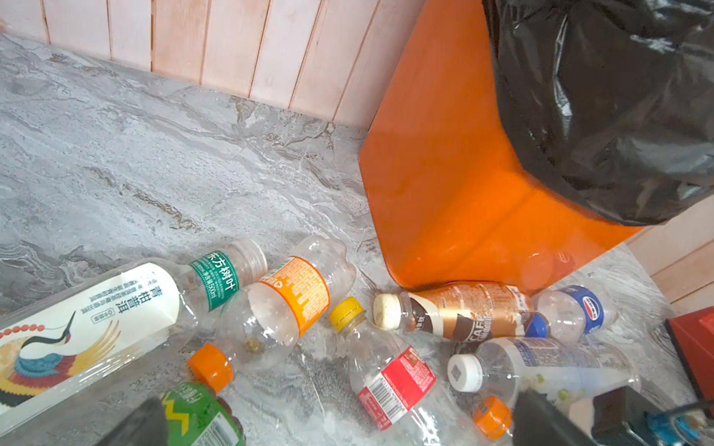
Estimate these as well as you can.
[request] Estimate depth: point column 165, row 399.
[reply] I'd say 20.3 centimetres.
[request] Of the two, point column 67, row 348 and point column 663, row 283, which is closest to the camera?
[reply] The nearer one is point column 67, row 348.
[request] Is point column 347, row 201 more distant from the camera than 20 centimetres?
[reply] yes
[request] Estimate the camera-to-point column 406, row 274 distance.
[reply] Somewhere near 39.5 centimetres.
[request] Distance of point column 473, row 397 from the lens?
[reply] I'd estimate 35.7 centimetres.
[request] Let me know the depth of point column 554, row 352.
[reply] 35.6 centimetres, roughly.
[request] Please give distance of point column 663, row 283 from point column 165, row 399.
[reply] Just about 87.5 centimetres.
